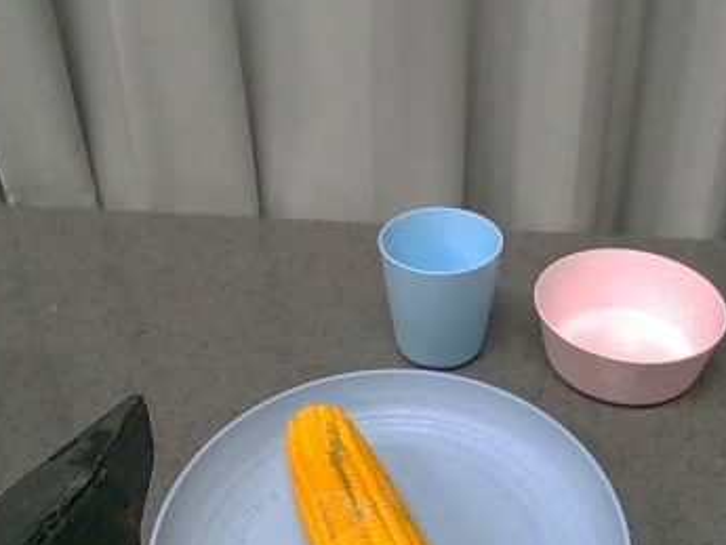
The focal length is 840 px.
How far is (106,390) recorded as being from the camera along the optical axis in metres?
0.543

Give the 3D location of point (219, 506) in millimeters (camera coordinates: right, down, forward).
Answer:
(-72, 118, 436)

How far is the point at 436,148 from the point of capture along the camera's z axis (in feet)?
2.154

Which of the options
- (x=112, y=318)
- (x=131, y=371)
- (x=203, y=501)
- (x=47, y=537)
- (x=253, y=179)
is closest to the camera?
(x=47, y=537)

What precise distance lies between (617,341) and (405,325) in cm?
14.5

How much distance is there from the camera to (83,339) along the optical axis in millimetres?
587

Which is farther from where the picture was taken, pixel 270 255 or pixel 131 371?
pixel 270 255

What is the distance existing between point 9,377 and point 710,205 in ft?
1.747

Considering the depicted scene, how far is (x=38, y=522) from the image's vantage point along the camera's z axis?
0.258ft

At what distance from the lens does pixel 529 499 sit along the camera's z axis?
17.40 inches

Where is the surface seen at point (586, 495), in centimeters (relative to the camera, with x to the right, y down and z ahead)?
(11.3, 11.3, 42.4)

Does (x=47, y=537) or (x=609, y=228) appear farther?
(x=609, y=228)

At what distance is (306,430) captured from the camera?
43.8 cm

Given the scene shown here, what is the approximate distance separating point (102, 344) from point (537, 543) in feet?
1.053

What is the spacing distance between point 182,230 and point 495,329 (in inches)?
11.06

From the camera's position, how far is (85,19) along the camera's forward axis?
650mm

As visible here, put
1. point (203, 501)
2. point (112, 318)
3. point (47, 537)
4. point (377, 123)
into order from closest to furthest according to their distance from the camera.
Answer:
point (47, 537) < point (203, 501) < point (112, 318) < point (377, 123)

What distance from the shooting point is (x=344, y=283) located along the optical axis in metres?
0.627

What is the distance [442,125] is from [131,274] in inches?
10.43

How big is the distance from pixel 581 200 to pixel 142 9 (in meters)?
0.369

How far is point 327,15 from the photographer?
1.991ft

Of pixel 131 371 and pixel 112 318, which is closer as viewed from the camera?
pixel 131 371

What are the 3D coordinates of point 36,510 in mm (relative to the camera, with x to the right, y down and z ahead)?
(-30, 22, 80)
